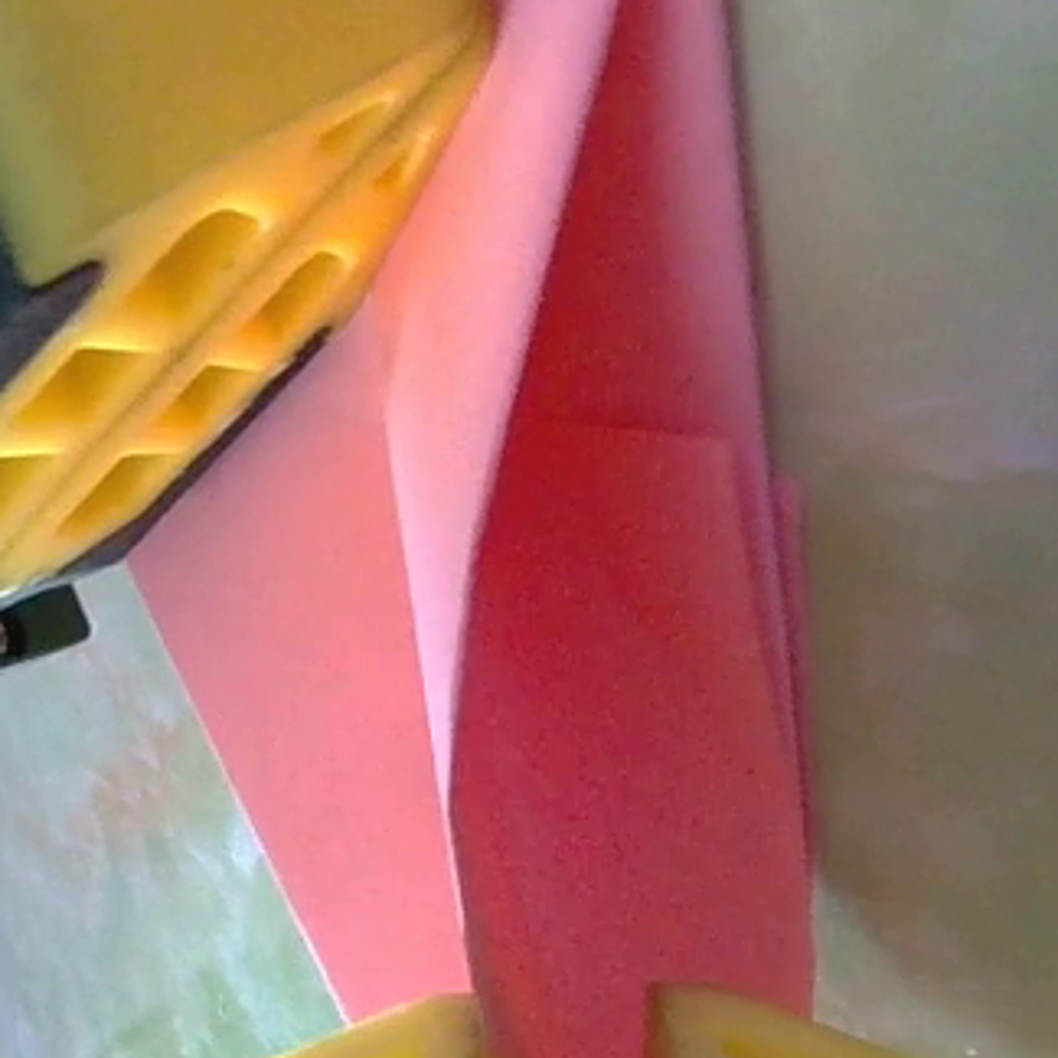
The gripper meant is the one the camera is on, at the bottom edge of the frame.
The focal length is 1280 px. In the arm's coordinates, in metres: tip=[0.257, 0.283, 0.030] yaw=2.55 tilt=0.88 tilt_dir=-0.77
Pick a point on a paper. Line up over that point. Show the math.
Paper: pixel (618, 677)
Spot straight below the gripper: (569, 1045)
Offset right in the picture ≈ -0.005 m, after correcting for the viewing angle (in raw pixels, the point is right of the landing spot)
Offset up in the picture ≈ 0.024 m
Picture right, in the arm's axes = (cos(yaw), sin(yaw)) = (cos(2.55), sin(2.55)) = (-0.830, 0.558)
Picture up, in the arm's axes = (-sin(yaw), cos(yaw)) = (-0.558, -0.830)
Move = offset right × picture right + offset up × picture up = -0.005 × (-0.830, 0.558) + 0.024 × (-0.558, -0.830) = (-0.009, -0.023) m
Target = tip + move = (0.257, 0.283) + (-0.009, -0.023) = (0.248, 0.260) m
Length of the move = √((-0.009)² + (-0.023)²) = 0.025 m
Lined up to begin with (within 0.02 m)? 0.025 ≥ 0.02, so no
